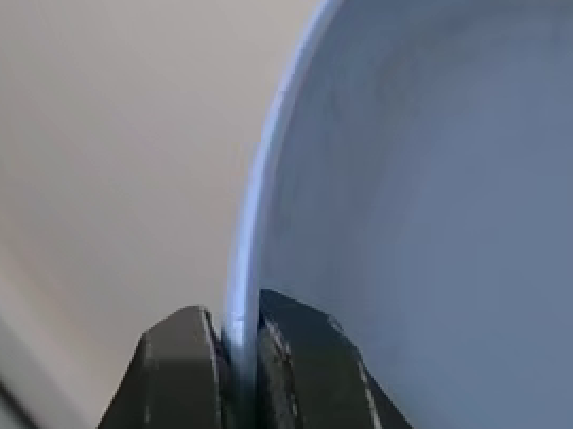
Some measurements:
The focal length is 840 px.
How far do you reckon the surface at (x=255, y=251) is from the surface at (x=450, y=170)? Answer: Approximately 2.2 in.
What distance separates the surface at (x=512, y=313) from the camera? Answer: Approximately 5.4 in.
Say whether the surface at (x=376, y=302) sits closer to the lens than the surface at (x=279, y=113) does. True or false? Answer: False.
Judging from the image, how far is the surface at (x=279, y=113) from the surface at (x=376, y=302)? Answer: Approximately 1.6 in.
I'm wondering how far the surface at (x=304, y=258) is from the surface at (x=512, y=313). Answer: Approximately 1.6 in.
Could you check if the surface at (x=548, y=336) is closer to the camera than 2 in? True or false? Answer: False.
